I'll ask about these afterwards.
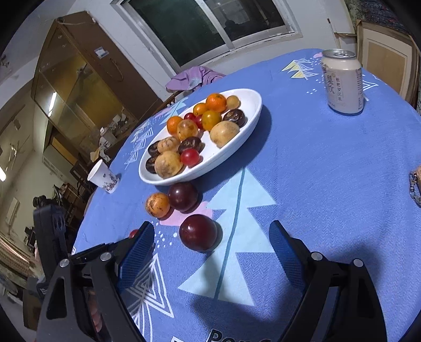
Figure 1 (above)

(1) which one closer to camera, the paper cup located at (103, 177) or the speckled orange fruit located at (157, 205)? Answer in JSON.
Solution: {"estimate": "speckled orange fruit"}
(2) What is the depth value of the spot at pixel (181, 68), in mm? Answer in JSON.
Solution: {"estimate_mm": 1321}
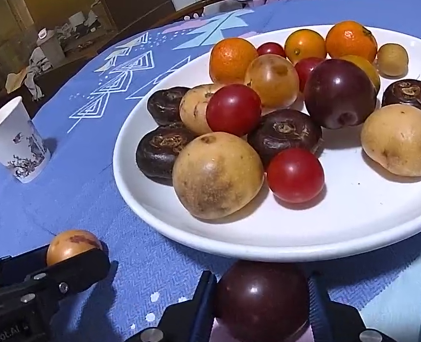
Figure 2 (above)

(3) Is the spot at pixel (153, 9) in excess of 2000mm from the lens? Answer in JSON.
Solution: {"estimate": false}
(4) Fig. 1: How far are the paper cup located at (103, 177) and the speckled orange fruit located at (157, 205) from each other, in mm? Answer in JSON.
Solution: {"estimate_mm": 276}
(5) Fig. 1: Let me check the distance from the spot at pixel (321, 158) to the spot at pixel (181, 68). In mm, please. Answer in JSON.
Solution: {"estimate_mm": 1558}
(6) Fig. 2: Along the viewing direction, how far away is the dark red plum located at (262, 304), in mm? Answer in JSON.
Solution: {"estimate_mm": 101}
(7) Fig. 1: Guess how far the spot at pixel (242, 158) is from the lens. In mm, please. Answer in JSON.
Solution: {"estimate_mm": 226}
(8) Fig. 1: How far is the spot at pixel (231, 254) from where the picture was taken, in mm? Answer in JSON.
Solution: {"estimate_mm": 148}
